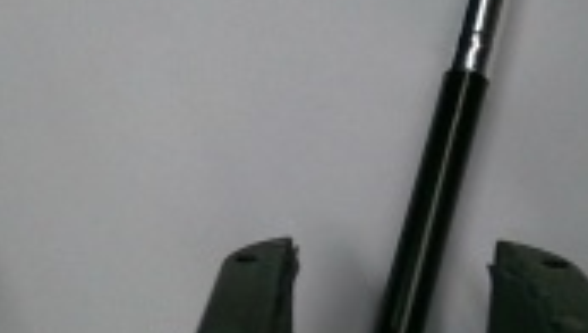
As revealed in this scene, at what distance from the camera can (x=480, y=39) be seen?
0.427 ft

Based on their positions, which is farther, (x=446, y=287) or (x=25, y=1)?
(x=25, y=1)

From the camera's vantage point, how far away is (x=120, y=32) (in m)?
0.143

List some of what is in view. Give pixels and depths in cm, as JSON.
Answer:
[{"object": "thin black brush", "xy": [412, 331], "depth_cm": 11.3}]

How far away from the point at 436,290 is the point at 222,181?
0.135 ft

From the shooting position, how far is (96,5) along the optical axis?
0.146 m

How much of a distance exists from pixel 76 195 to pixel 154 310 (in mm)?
26

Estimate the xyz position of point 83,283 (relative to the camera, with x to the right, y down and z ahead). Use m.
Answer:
(-0.036, 0.020, 0.126)

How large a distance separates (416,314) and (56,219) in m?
0.065

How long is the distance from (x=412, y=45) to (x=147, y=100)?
0.049 meters

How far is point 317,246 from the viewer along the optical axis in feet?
0.401

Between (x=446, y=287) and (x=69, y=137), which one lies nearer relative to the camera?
(x=446, y=287)

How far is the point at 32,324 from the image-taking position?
12.5cm

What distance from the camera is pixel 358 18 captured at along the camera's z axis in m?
0.136

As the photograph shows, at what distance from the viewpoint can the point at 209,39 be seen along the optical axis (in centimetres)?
14.0

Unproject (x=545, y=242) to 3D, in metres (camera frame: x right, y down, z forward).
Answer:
(0.040, 0.012, 0.116)

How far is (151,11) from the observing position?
144mm
